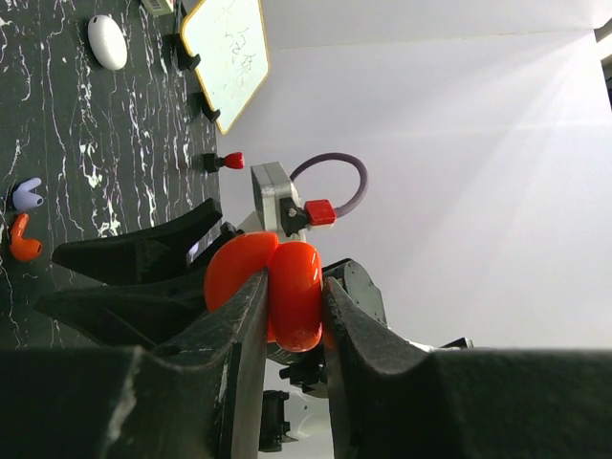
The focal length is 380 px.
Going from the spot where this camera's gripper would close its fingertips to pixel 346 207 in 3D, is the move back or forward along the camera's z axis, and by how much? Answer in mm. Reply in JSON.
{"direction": "forward", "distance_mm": 123}

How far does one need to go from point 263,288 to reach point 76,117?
0.300m

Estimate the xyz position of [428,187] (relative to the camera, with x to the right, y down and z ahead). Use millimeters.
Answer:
(310, -106, 894)

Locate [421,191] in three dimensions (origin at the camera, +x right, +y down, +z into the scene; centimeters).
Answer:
(29.1, -9.6, 89.4)

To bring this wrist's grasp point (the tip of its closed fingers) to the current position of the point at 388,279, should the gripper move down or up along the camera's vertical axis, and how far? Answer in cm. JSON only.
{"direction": "down", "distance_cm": 9.3}

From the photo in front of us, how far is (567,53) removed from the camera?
909 millimetres

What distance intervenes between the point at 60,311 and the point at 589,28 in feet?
4.056

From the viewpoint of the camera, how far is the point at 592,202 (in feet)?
2.861

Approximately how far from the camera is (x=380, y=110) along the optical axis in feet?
3.001

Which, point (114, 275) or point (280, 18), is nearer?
point (114, 275)

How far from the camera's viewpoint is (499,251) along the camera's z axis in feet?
2.876

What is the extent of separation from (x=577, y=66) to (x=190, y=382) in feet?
3.878

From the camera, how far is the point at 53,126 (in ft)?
0.963

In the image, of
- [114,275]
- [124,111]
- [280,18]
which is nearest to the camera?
[114,275]

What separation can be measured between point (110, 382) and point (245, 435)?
0.065 meters

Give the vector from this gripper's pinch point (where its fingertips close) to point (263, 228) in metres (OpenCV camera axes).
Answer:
(-0.024, -0.022, 0.123)

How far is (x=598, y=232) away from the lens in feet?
2.848

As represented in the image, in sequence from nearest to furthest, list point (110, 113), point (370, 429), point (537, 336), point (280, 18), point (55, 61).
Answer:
point (370, 429), point (55, 61), point (110, 113), point (280, 18), point (537, 336)

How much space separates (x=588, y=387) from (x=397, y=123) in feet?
3.104

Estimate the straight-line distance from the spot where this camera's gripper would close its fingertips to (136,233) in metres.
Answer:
0.181

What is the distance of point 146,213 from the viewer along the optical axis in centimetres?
45.7

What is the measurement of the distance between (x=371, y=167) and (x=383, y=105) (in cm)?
15.8

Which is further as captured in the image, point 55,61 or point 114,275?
point 55,61

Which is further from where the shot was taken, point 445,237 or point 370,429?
point 445,237

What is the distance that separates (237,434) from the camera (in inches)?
3.04

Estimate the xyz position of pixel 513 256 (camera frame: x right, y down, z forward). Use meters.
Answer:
(0.505, 0.058, 0.875)

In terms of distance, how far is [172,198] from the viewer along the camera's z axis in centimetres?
55.7
